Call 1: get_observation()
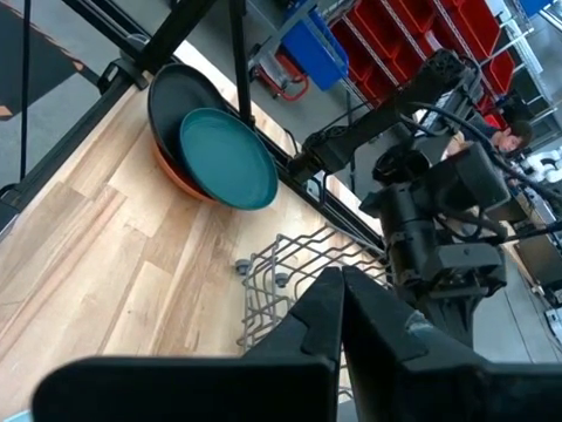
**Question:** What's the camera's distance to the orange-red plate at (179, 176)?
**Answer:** It's roughly 56.5 centimetres from the lens.

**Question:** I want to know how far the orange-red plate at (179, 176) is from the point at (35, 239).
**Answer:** It's about 20.4 centimetres.

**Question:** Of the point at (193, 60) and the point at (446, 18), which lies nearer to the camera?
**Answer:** The point at (193, 60) is closest.

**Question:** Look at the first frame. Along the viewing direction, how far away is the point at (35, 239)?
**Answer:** I'd estimate 41.6 centimetres.

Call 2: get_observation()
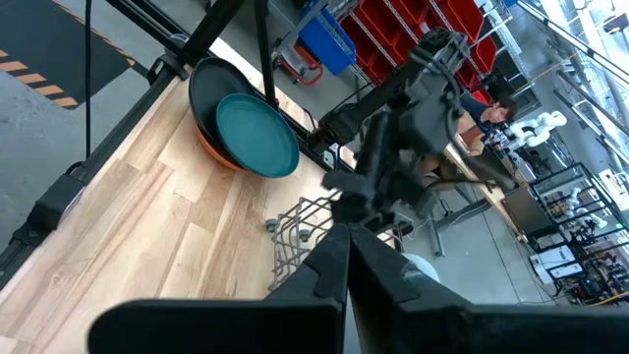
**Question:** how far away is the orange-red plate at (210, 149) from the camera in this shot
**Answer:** Its depth is about 56.1 centimetres.

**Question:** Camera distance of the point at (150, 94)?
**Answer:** The point at (150, 94) sits about 55.8 centimetres away.

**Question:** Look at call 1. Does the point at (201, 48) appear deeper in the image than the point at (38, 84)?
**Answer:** yes

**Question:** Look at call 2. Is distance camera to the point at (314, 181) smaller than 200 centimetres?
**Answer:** yes

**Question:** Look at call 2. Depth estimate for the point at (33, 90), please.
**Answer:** I'd say 116.2 centimetres.

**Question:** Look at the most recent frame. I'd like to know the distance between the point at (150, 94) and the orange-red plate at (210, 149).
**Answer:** roughly 14.5 centimetres

